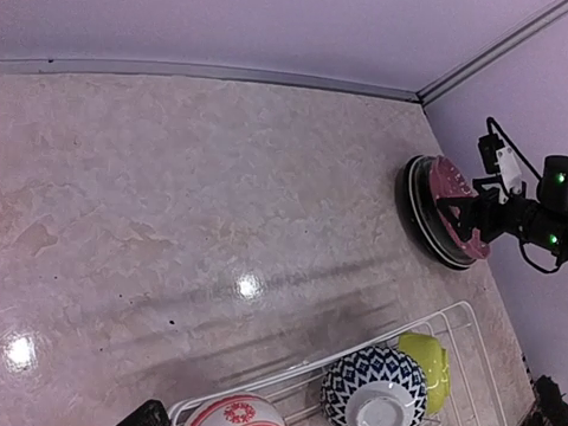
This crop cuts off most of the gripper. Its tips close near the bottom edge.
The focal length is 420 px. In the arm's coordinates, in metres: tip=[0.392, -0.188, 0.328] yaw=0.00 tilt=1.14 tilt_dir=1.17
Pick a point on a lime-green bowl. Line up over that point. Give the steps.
Lime-green bowl: pixel (421, 347)
Spot straight below the gripper: (115, 418)
Error right in the picture ≈ 0.298 m
Error up in the picture ≈ 0.100 m
Picture right, in the arm's axes = (cos(yaw), sin(yaw)) = (cos(0.00), sin(0.00)) = (1.000, 0.000)
Picture up, in the arm's axes = (-sin(yaw), cos(yaw)) = (0.000, 1.000)
Move = error right * picture right + error up * picture up = 0.298 * (1.000, 0.000) + 0.100 * (0.000, 1.000) = (0.298, 0.100) m
New position = tip + move = (0.392, -0.188) + (0.298, 0.100) = (0.690, -0.088) m
Length of the move = sqrt(0.298^2 + 0.100^2) = 0.314 m
Lined up to begin with (within 0.02 m)? 0.314 >= 0.02, so no
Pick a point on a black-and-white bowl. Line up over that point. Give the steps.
Black-and-white bowl: pixel (374, 387)
Spot straight below the gripper: (115, 418)
Error right in the picture ≈ 0.214 m
Error up in the picture ≈ 0.048 m
Picture right, in the arm's axes = (cos(yaw), sin(yaw)) = (cos(0.00), sin(0.00)) = (1.000, 0.000)
Picture up, in the arm's axes = (-sin(yaw), cos(yaw)) = (0.000, 1.000)
Move = error right * picture right + error up * picture up = 0.214 * (1.000, 0.000) + 0.048 * (0.000, 1.000) = (0.214, 0.048) m
New position = tip + move = (0.392, -0.188) + (0.214, 0.048) = (0.606, -0.140) m
Length of the move = sqrt(0.214^2 + 0.048^2) = 0.219 m
Lined up to begin with (within 0.02 m)? 0.219 >= 0.02, so no
